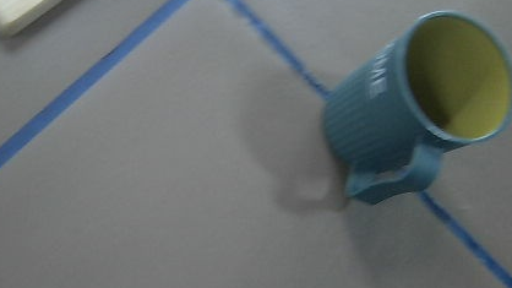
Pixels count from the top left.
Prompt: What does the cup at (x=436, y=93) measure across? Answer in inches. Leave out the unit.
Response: 2.8

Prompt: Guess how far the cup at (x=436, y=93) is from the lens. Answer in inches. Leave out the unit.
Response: 15.9

